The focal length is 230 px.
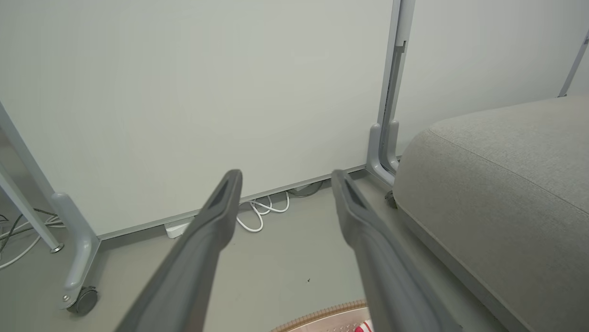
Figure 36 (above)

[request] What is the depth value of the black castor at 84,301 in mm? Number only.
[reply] 551
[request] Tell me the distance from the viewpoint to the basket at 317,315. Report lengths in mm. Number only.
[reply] 389
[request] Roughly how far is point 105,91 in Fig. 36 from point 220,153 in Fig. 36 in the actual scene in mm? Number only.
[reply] 301
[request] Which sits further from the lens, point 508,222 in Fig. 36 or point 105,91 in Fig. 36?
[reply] point 105,91 in Fig. 36
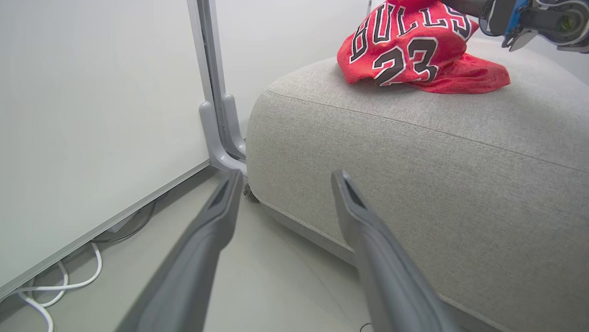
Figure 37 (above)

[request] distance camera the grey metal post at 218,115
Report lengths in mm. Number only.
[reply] 659
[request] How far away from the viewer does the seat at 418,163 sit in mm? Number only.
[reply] 266
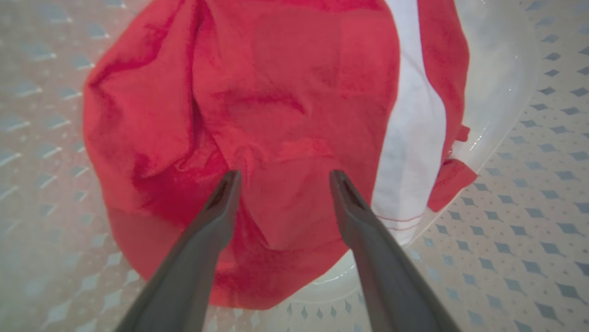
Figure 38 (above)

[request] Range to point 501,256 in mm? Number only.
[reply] 117
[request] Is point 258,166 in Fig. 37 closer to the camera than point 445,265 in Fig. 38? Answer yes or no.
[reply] No
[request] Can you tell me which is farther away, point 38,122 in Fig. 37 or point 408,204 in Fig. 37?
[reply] point 38,122 in Fig. 37
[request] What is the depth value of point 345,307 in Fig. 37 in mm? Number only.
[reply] 426
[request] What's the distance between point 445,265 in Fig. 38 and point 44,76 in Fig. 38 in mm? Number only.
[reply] 212
